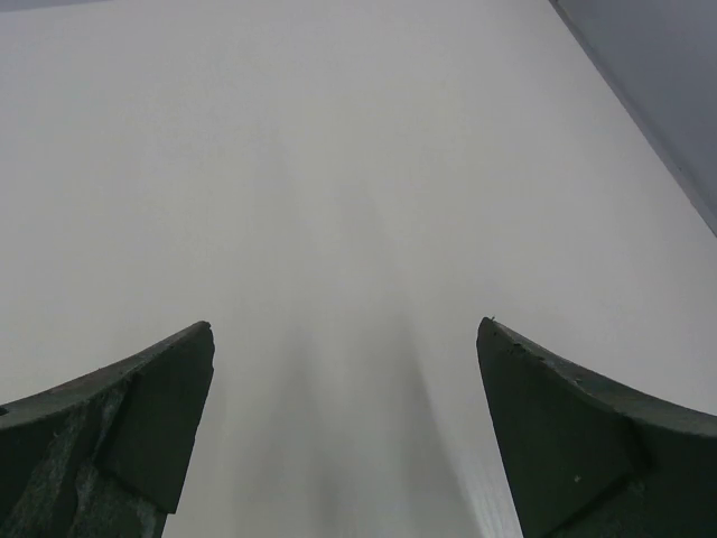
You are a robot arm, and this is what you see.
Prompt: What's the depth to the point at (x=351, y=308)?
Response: 0.240 metres from the camera.

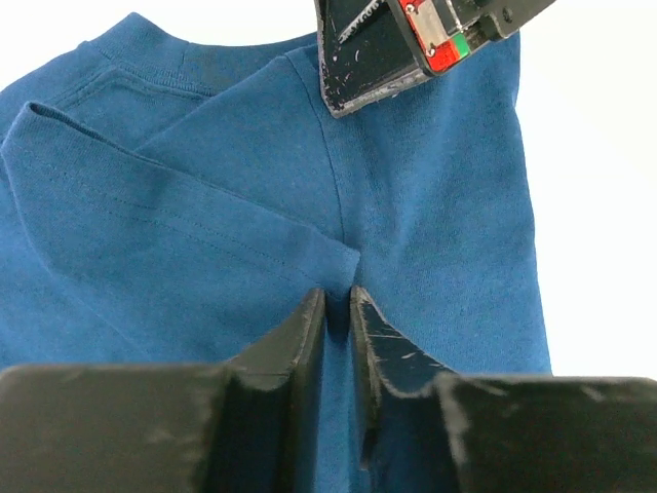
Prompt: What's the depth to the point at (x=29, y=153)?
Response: 0.145 metres from the camera.

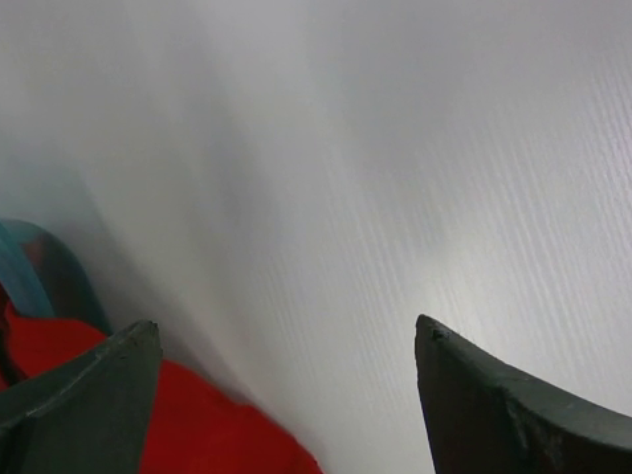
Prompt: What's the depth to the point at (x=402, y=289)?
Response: 0.277 metres from the camera.

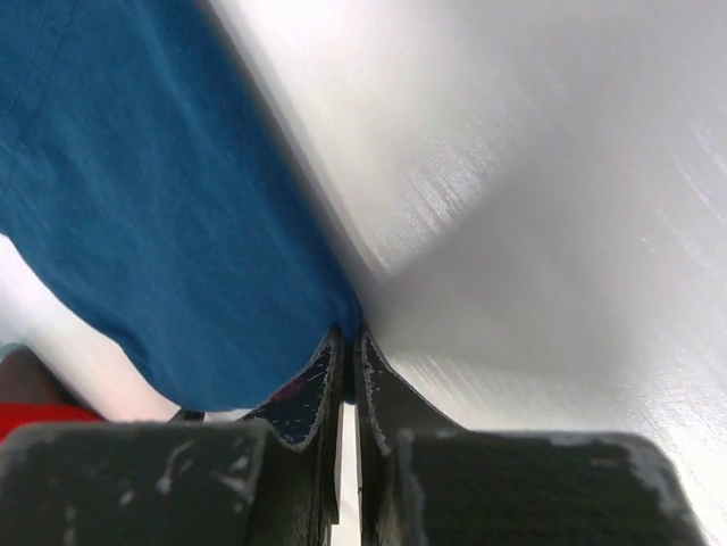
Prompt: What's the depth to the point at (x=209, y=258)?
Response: 0.171 metres from the camera.

